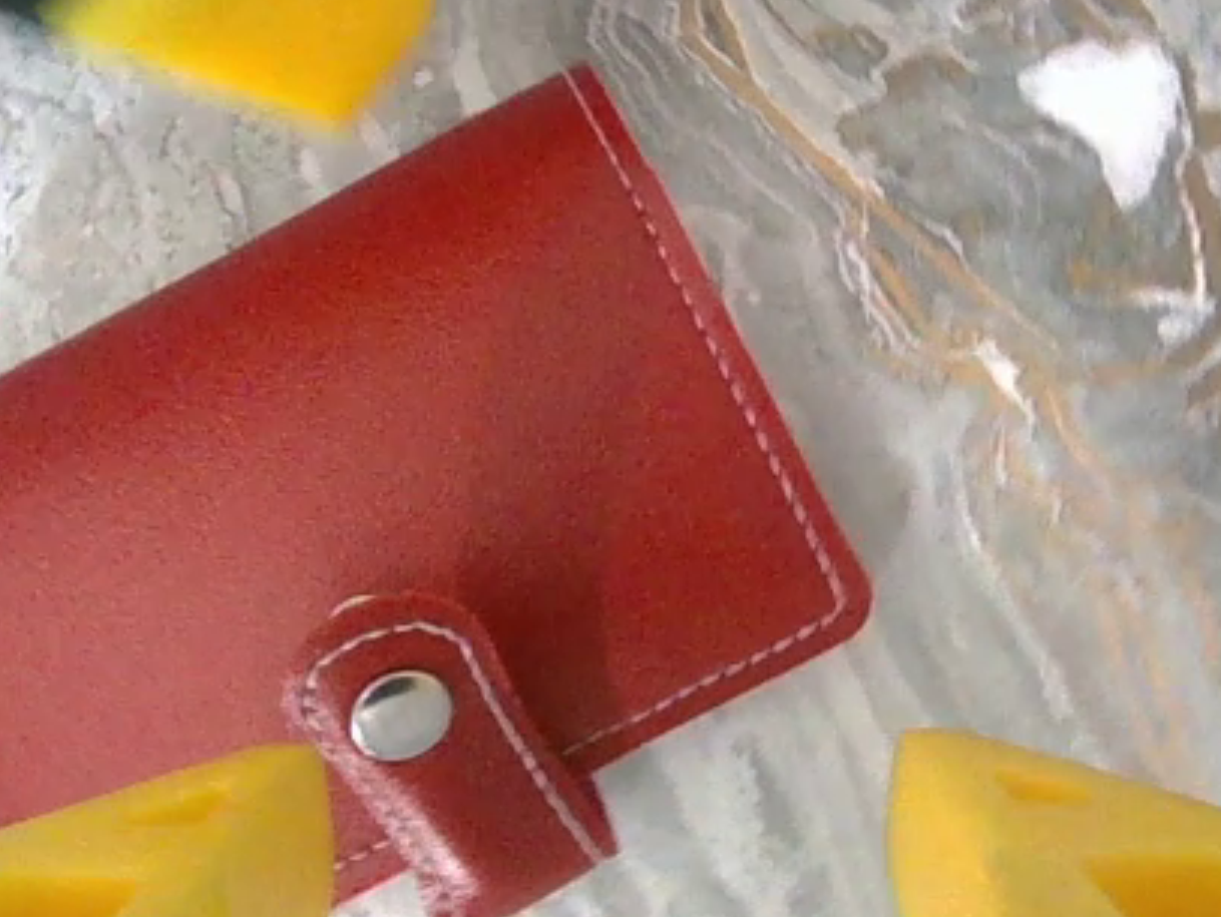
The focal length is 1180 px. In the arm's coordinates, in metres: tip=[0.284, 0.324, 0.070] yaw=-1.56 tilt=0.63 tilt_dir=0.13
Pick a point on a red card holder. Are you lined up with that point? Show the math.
Red card holder: pixel (323, 533)
Going straight down, the gripper lands at: (637, 732)
Gap right in the picture ~ -0.034 m
Gap up in the picture ~ 0.022 m
Picture right, in the arm's axes = (cos(yaw), sin(yaw)) = (cos(-1.56), sin(-1.56)) = (0.011, -1.000)
Picture up, in the arm's axes = (-sin(yaw), cos(yaw)) = (1.000, 0.011)
Move = gap right * picture right + gap up * picture up = -0.034 * (0.011, -1.000) + 0.022 * (1.000, 0.011) = (0.022, 0.034) m
Target = tip + move = (0.284, 0.324) + (0.022, 0.034) = (0.306, 0.358) m
Length of the move = sqrt(0.022**2 + 0.034**2) = 0.040 m
Lined up (within 0.02 m)? 0.040 >= 0.02, so no
